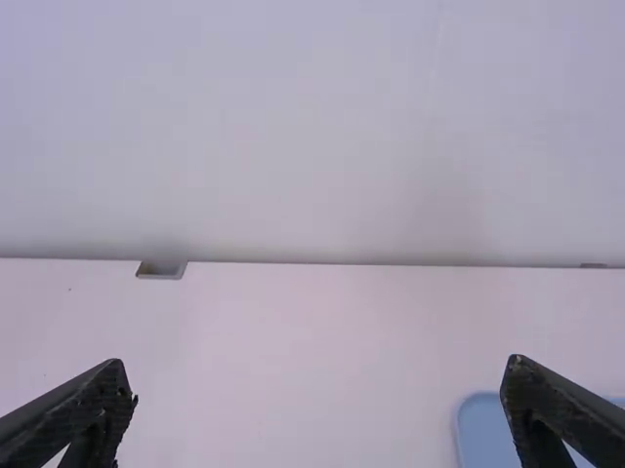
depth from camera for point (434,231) Roughly 49.9 centimeters.
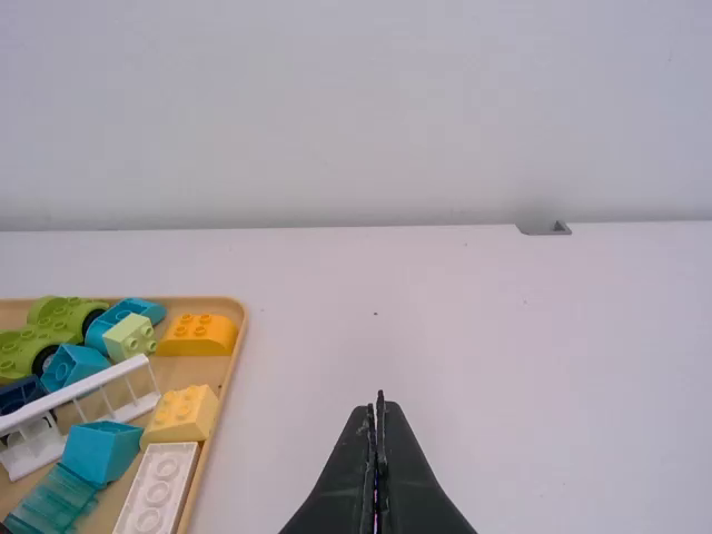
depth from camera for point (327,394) Roughly 33.7 centimeters.
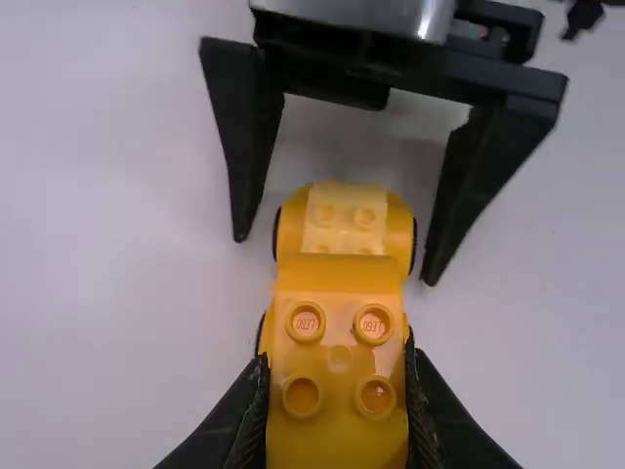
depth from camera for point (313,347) Roughly 9.0 centimeters.
